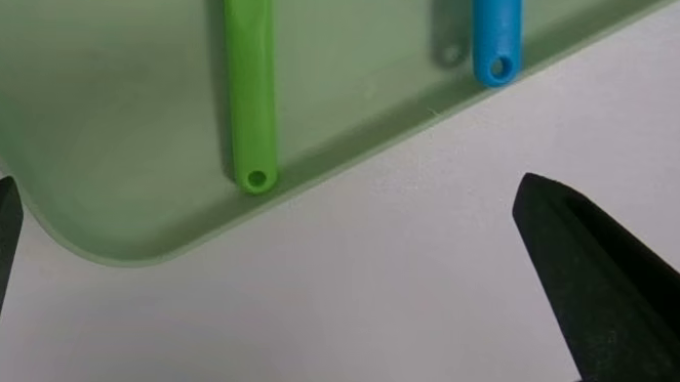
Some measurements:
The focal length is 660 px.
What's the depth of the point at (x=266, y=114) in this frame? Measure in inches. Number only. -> 8.4
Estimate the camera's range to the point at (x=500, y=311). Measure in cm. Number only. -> 27.4
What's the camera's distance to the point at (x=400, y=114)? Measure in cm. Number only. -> 23.2
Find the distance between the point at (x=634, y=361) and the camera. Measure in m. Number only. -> 0.097
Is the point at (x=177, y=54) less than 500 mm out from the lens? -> yes
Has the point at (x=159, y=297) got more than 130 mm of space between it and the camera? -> yes
